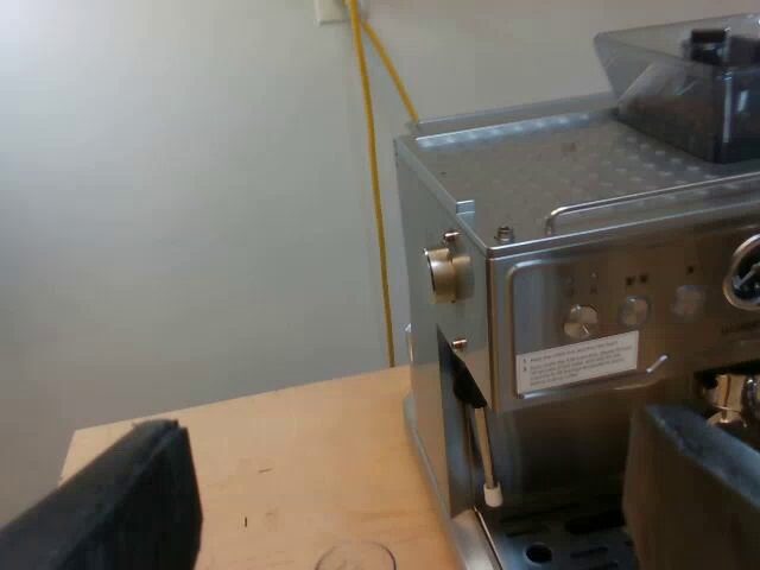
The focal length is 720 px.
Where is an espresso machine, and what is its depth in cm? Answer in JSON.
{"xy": [570, 239], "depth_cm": 35.0}
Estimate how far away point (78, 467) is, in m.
0.753
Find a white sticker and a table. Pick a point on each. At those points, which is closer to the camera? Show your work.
White sticker: pixel (578, 362), depth ≈ 38.5 cm
Table: pixel (273, 439), depth ≈ 75.9 cm
Depths: 38.5 < 75.9
Closer to the camera: white sticker
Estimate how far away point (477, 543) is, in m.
0.536
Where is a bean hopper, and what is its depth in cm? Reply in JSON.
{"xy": [695, 83], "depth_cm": 41.8}
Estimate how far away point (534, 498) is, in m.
0.568
